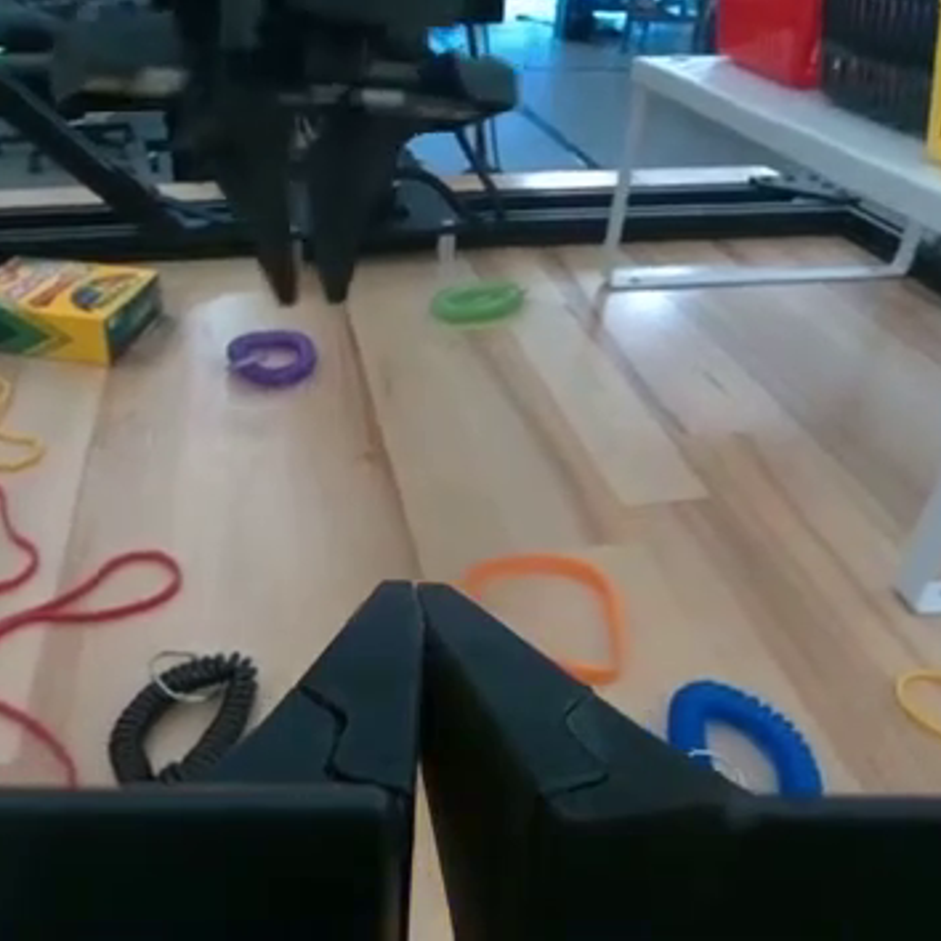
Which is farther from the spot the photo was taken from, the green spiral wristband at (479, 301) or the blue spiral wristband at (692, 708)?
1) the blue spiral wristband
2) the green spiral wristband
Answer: 2
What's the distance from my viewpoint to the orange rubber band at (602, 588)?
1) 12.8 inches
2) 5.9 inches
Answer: 1
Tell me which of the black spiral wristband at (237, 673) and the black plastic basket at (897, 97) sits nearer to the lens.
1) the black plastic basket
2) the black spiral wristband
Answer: 2
